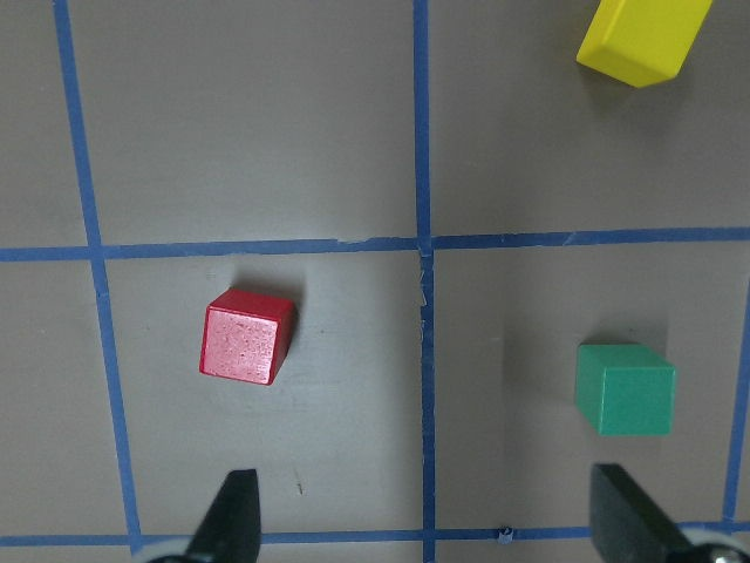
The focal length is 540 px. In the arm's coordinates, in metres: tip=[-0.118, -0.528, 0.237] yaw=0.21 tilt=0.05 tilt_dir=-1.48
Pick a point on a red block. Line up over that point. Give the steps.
Red block: pixel (249, 325)
Where the gripper would land: (399, 306)
Offset right in the picture ≈ -0.099 m
Offset up in the picture ≈ 0.001 m
Picture right, in the arm's axes = (cos(yaw), sin(yaw)) = (cos(0.21), sin(0.21)) = (0.978, 0.208)
Picture up, in the arm's axes = (-sin(yaw), cos(yaw)) = (-0.208, 0.978)
Move = offset right × picture right + offset up × picture up = -0.099 × (0.978, 0.208) + 0.001 × (-0.208, 0.978) = (-0.097, -0.020) m
New position = tip + move = (-0.118, -0.528) + (-0.097, -0.020) = (-0.215, -0.548) m
Length of the move = √((-0.097)² + (-0.020)²) = 0.099 m
Lined up before moving (within 0.02 m)? 0.099 ≥ 0.02, so no
